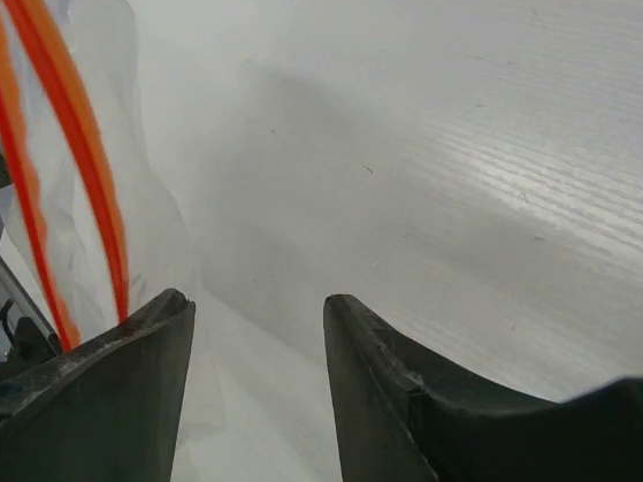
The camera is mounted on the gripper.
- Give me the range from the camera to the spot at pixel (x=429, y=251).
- 29.6cm
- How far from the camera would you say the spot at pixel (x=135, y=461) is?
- 8.4cm
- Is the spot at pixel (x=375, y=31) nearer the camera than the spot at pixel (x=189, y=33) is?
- yes
